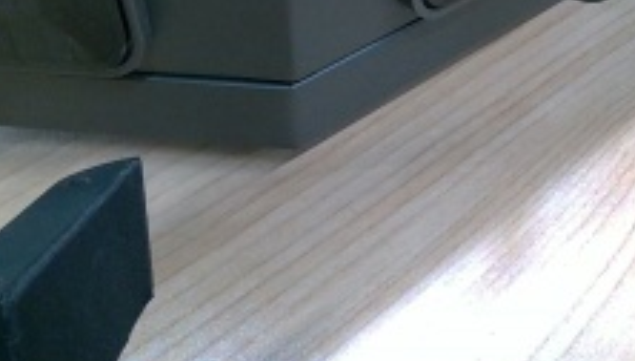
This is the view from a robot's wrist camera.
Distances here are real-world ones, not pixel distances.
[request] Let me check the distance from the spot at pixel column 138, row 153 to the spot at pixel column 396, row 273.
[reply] 2.7 inches
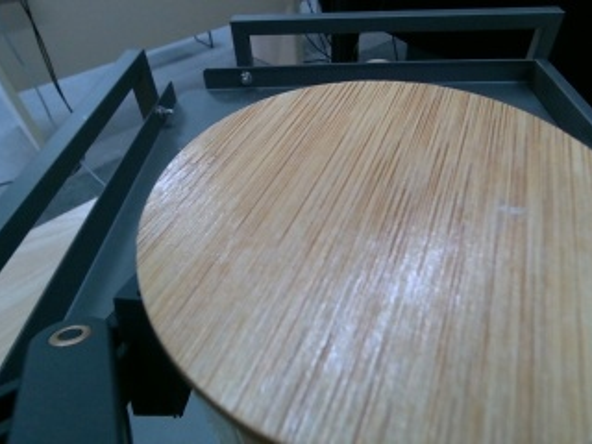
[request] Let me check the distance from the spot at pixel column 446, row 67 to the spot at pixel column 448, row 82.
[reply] 0.5 inches
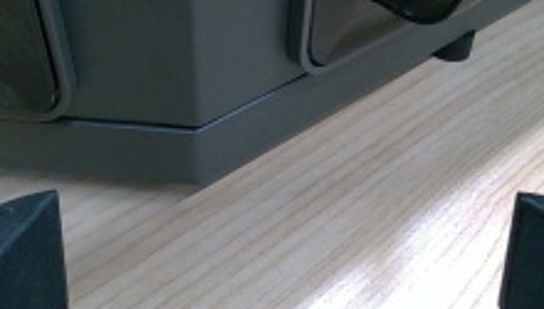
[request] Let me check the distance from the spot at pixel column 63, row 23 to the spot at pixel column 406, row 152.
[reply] 4.1 inches
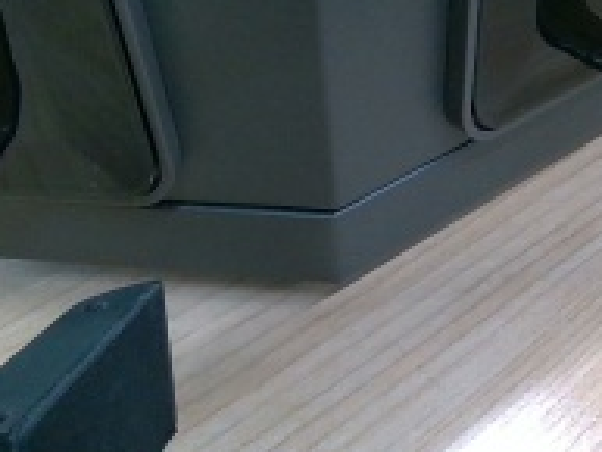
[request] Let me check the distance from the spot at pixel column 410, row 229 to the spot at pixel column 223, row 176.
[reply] 1.6 inches
